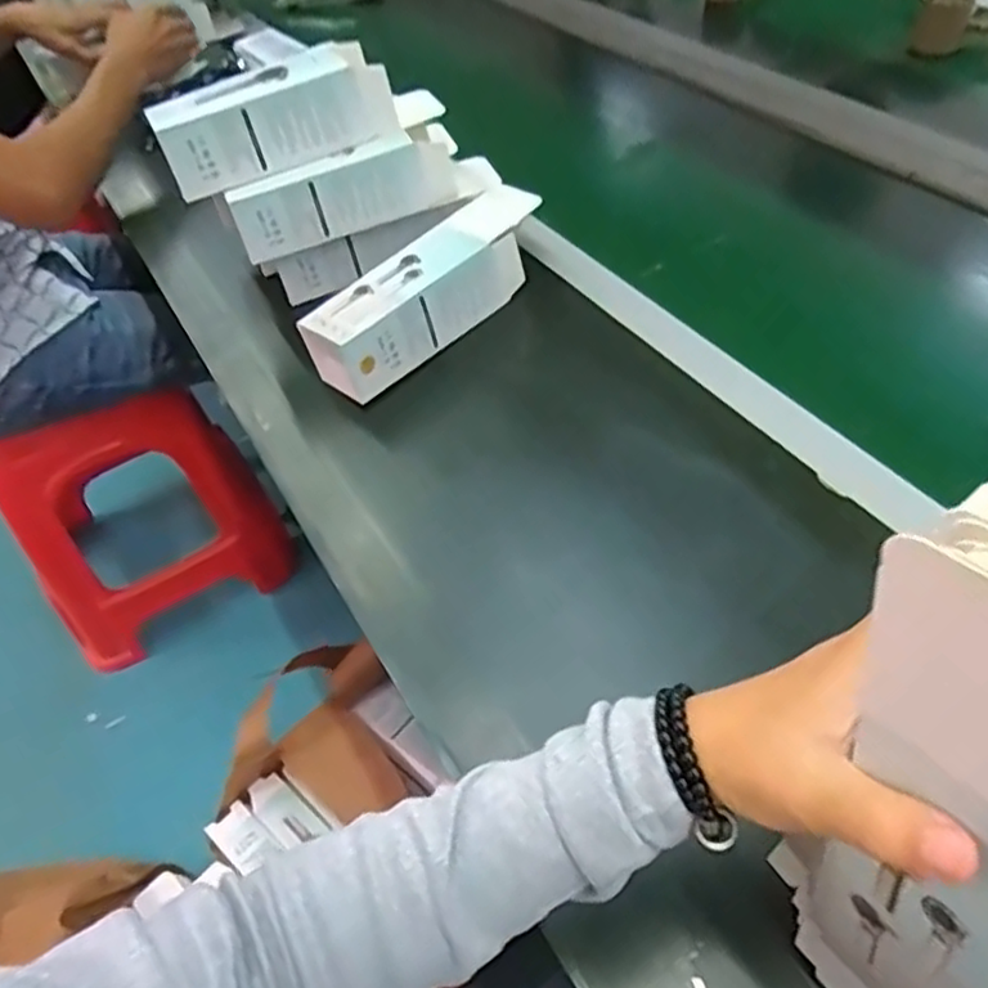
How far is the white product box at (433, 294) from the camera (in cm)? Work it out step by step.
Edges: (313, 362), (540, 203)
Real size ≈ 23.1 cm
Size in the image = √((540 − 313)² + (362 − 203)²) = 277 px
Focal length ≈ 810 px
Depth = focal length × real size / size in the image = 810 × 23.1 / 277 = 67.5 cm
